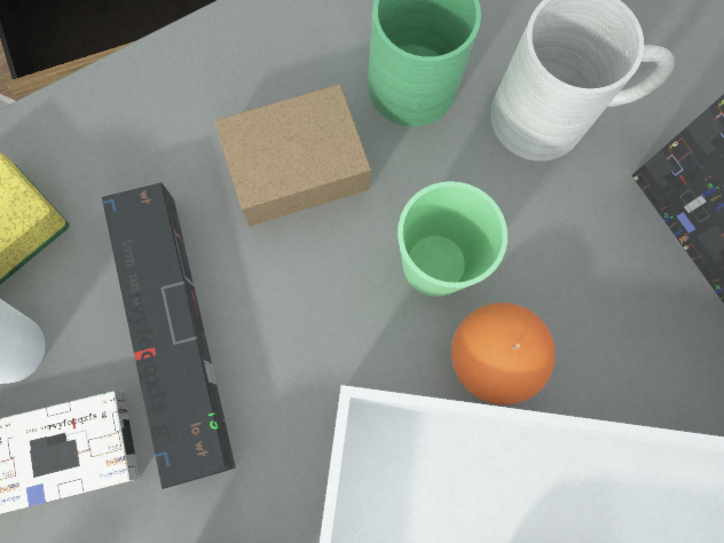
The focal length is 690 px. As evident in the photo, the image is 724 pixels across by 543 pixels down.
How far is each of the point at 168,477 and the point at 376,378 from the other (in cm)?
14.8

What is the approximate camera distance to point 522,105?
0.458m

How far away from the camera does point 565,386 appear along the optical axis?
479mm

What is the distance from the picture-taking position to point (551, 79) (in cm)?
41.4

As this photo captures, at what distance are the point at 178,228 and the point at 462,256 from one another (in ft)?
0.657

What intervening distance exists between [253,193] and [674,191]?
287mm

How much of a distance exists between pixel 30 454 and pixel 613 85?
0.425m

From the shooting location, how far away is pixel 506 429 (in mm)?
468

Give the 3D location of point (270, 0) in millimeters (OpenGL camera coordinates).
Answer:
(-71, 210, -540)

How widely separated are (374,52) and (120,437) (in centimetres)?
29.9

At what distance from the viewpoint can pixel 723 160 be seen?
1.373 ft

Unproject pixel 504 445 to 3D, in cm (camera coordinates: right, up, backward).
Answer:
(9.6, -11.7, -46.6)

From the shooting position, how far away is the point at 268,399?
47.1cm

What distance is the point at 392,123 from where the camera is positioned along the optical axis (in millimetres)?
519

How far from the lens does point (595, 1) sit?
43.5cm

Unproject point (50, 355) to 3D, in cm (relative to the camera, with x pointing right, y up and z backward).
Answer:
(-21.2, -5.8, -47.4)

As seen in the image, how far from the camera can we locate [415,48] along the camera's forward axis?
0.529m
